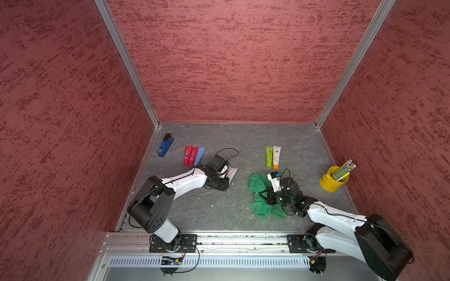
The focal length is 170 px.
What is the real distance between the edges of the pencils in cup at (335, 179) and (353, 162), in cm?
11.6
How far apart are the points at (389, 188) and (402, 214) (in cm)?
10.0
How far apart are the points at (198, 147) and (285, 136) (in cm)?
59.0
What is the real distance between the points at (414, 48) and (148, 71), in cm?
118.8
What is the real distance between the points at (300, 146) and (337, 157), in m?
0.230
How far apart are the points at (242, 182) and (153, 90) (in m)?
0.781
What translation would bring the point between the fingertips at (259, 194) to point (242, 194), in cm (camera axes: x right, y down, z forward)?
-8.5, 1.5, 3.2
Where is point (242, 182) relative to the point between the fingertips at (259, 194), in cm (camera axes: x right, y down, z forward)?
-8.5, -3.8, 7.6
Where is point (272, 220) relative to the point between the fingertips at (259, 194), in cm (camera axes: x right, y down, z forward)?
5.3, 11.5, -4.6
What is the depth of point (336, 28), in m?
0.794
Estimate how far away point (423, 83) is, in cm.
59.5
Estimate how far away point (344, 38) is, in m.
0.831
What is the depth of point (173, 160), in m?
1.036
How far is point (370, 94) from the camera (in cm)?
81.5
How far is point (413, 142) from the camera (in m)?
0.624
